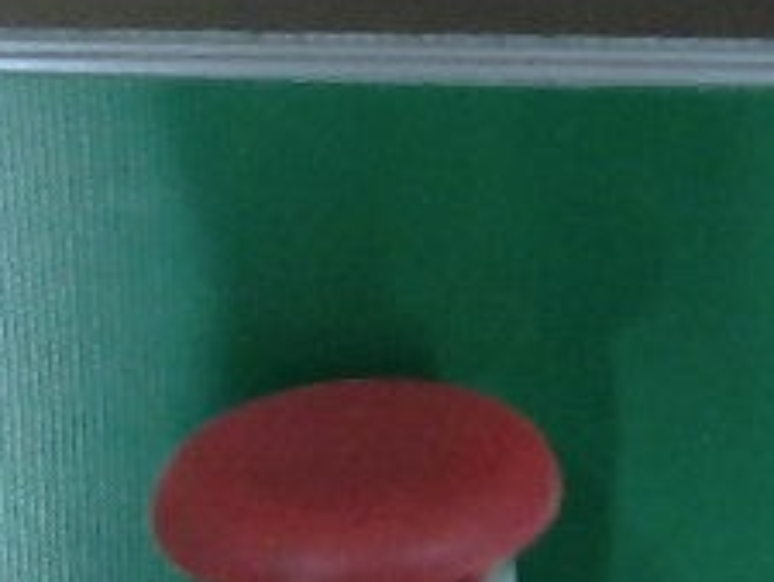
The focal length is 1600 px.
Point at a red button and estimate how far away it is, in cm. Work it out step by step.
Location: (345, 497)
Endpoints: (156, 501), (559, 501)
Apparent size = 559 − 156 = 403 px
True size ≈ 3.8 cm
Depth = focal length × true size / apparent size = 1600 × 3.8 / 403 = 15.1 cm
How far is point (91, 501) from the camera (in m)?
0.176
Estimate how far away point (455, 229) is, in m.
0.163
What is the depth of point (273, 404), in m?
0.161
